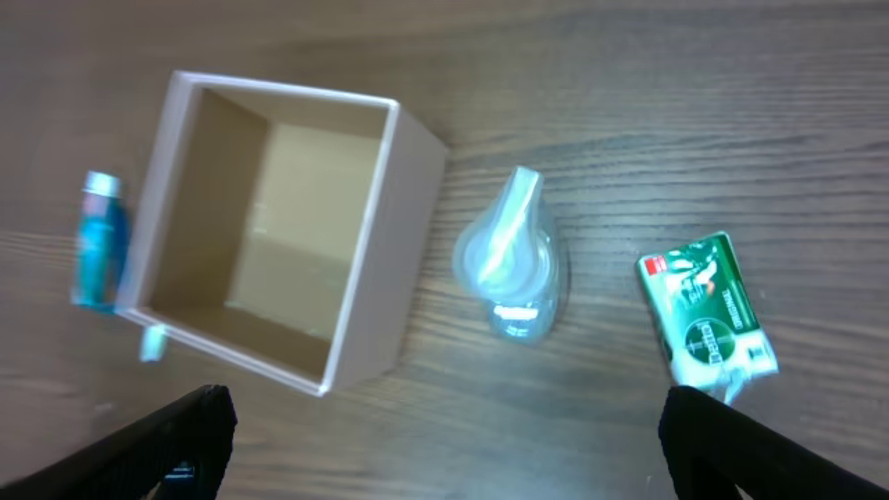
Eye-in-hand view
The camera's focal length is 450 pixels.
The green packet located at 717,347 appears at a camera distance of 27 centimetres.
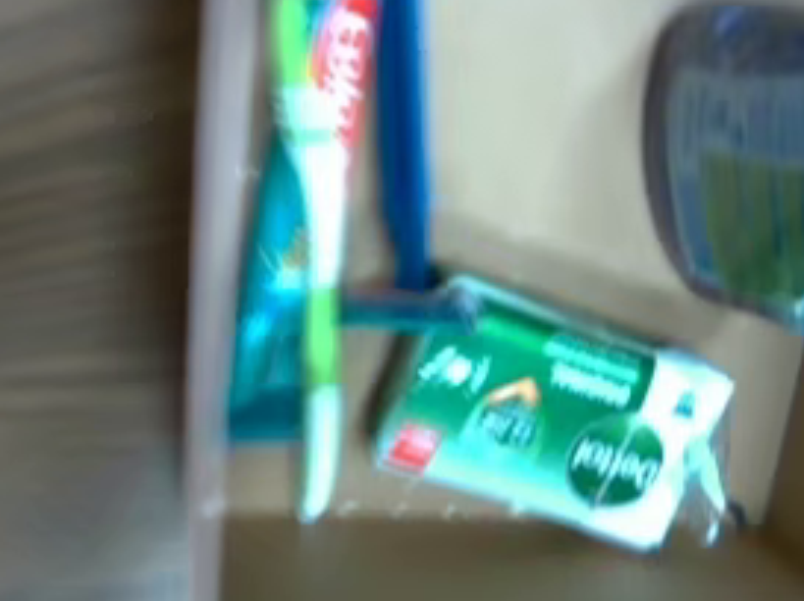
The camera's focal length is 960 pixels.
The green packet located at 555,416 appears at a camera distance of 25 centimetres.
